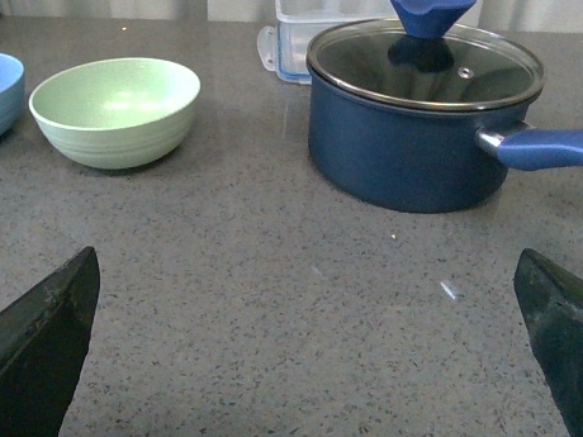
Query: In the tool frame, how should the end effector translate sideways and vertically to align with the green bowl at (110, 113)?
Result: 5.7 in left, 5.4 in down
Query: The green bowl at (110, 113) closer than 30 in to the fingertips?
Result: yes
